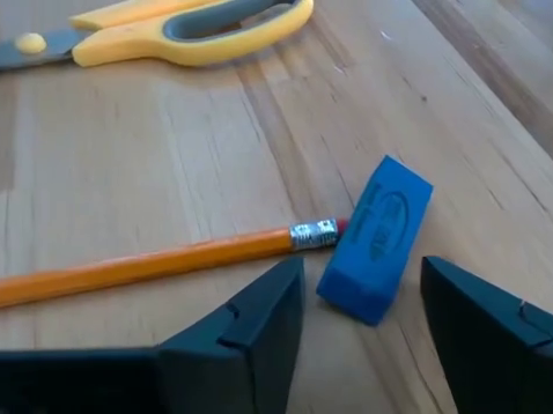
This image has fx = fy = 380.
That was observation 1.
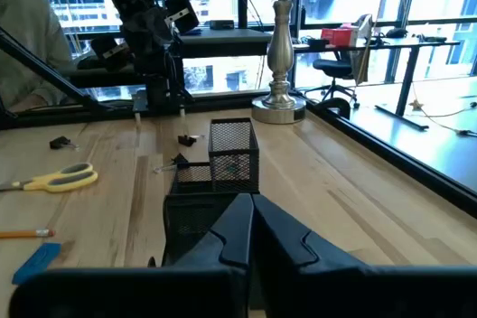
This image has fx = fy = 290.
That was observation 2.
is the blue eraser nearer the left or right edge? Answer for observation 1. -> Right.
